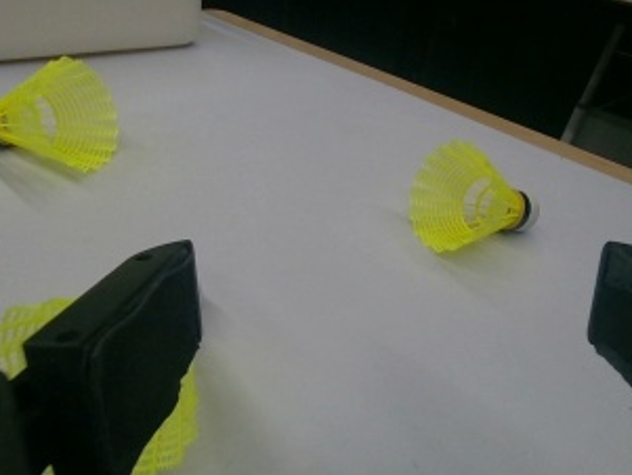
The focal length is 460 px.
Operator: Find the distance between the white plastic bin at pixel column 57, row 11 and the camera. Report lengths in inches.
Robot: 15.9 in
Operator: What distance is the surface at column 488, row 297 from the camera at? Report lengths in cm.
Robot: 23.9 cm
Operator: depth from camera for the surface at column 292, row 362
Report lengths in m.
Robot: 0.192 m
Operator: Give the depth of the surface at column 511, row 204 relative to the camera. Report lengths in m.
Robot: 0.263 m
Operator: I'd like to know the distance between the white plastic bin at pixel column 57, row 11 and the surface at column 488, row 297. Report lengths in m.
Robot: 0.418 m
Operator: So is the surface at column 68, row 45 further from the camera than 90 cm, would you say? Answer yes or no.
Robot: No
